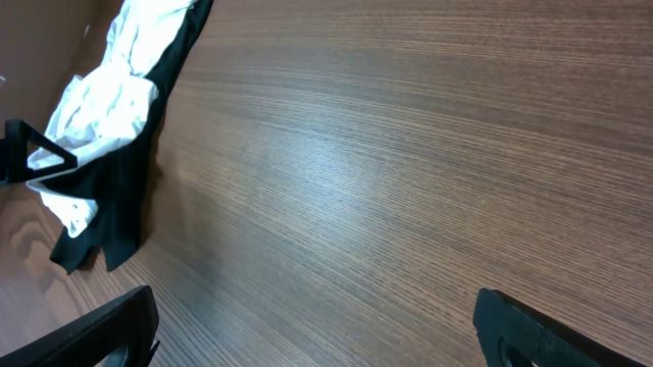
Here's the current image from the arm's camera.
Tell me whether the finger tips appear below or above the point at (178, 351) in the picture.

Above.

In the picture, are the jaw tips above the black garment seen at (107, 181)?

No.

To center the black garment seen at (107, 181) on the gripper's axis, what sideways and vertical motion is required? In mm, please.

Left by 283 mm / down by 105 mm.

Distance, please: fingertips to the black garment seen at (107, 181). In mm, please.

436 mm.

